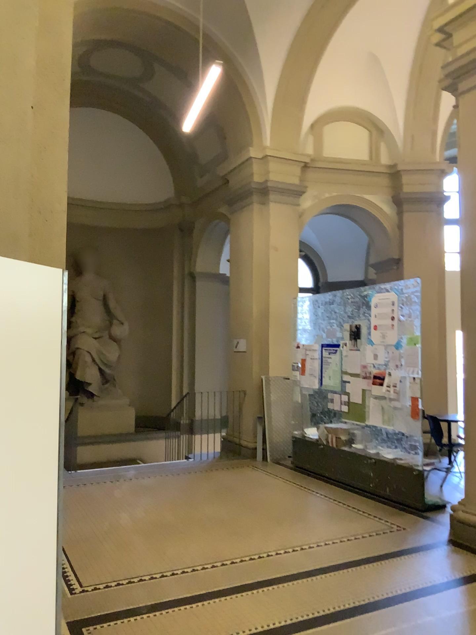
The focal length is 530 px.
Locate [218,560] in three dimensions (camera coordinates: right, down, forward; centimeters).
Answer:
(-15, 192, 407)

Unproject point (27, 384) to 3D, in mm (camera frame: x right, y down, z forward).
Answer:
(-755, 266, 1904)

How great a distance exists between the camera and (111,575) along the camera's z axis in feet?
12.3

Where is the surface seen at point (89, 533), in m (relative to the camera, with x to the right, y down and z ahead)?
(-1.27, 1.91, 4.55)

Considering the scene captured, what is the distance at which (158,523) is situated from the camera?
491 cm

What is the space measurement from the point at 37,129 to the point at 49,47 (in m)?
0.45

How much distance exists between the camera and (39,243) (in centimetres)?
247

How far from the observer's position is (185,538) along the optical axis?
14.9ft

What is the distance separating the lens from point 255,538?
15.0ft

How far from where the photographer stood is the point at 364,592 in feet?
11.7

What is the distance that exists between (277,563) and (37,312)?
3039 mm

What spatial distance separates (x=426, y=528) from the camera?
4828 mm

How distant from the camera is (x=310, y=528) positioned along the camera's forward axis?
16.0 ft

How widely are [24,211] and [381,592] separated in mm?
3270

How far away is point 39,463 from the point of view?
6.41 feet
